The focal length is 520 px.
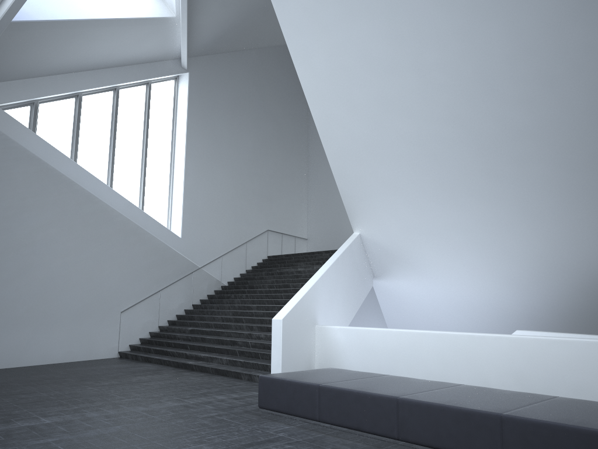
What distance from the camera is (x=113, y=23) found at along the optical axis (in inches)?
524

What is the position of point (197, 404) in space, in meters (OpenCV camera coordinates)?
(-1.56, 2.77, 7.98)

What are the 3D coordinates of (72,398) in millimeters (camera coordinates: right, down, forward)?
(-3642, 2796, 8335)

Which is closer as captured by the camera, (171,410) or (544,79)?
(171,410)

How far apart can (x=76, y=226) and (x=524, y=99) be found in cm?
1124

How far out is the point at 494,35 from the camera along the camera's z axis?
27.1 feet

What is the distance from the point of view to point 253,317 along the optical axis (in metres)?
14.6

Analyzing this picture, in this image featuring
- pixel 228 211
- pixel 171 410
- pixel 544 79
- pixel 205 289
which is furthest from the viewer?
pixel 228 211

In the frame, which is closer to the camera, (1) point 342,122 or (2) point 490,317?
(1) point 342,122

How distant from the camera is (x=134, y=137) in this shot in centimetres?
1665

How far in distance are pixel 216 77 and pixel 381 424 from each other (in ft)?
53.9

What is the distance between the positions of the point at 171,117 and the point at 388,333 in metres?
11.7

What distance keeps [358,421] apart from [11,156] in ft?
35.3

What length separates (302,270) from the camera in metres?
17.5

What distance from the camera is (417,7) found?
28.8 ft

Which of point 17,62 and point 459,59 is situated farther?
point 17,62

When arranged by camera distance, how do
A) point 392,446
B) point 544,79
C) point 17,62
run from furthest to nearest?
point 17,62
point 544,79
point 392,446

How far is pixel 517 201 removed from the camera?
34.7ft

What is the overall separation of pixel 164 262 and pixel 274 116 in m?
9.36

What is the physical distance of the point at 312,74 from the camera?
11697 millimetres

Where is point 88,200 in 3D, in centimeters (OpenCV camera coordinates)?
(-579, -65, 1425)

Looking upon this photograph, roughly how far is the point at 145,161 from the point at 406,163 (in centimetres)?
895

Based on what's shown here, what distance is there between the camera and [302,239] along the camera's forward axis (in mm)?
24333
